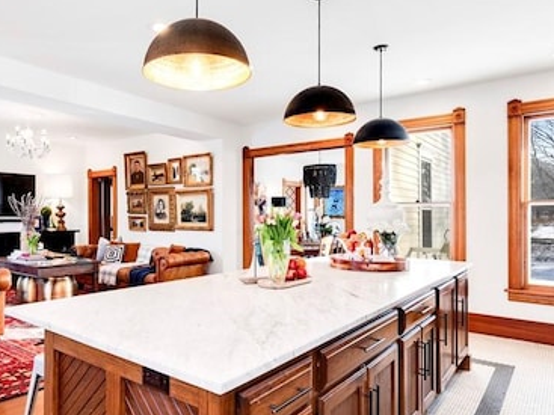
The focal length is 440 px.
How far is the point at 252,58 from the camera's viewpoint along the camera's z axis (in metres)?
4.25

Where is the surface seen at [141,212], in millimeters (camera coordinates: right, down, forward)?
(-2633, 94, 8197)

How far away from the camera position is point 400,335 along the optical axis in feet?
7.37

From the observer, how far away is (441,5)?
3.39 metres

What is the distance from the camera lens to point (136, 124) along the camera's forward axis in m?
5.69

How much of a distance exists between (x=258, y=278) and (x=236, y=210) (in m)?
4.69

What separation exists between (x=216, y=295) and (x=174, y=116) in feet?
14.2

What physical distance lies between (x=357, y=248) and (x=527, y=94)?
2.99 m

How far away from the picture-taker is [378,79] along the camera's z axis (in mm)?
5031

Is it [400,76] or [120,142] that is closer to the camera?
[400,76]

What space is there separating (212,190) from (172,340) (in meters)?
5.87

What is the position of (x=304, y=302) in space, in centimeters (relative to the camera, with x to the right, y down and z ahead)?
(11, 44, 201)

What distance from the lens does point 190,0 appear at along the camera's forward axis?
3.12 metres

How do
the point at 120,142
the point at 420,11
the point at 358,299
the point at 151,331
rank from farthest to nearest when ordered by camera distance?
the point at 120,142 > the point at 420,11 > the point at 358,299 > the point at 151,331

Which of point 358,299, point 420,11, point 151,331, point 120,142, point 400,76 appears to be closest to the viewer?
point 151,331

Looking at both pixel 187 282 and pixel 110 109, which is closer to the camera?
pixel 187 282

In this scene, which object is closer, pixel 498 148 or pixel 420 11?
pixel 420 11

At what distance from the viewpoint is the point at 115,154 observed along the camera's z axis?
8776 mm

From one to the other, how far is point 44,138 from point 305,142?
413 centimetres

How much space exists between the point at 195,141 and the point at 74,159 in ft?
11.6

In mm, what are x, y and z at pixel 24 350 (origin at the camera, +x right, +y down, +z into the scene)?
(-2341, 1331, 3756)

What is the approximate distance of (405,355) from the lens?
229cm

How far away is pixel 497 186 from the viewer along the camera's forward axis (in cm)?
520
